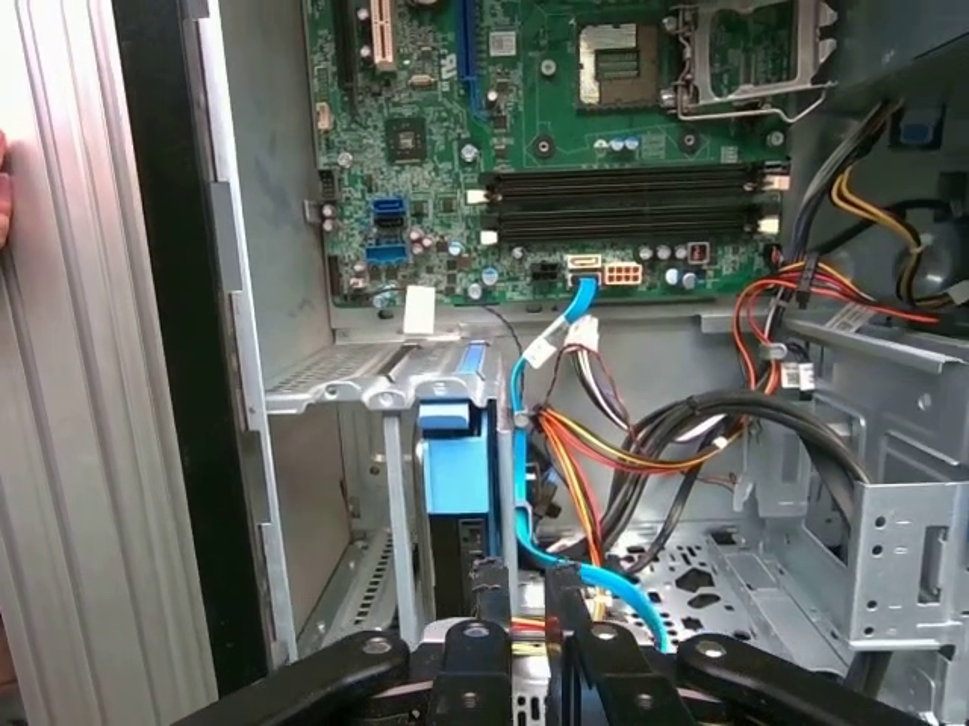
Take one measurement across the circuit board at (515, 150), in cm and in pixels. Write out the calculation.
Actual span ≈ 24.7 cm
Opposite edges: (319, 153), (785, 147)
Span in the image = sqrt((785 - 319)^2 + (153 - 147)^2) = 466 px
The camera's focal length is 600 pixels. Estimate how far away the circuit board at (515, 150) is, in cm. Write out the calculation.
Distance = focal length * actual span / span in the image = 600 * 24.7 / 466 = 31.8 cm
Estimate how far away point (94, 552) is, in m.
0.395
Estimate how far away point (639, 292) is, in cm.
33.0
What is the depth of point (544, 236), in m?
0.319
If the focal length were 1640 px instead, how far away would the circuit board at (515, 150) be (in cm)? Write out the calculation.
Distance = focal length * actual span / span in the image = 1640 * 24.7 / 466 = 86.9 cm
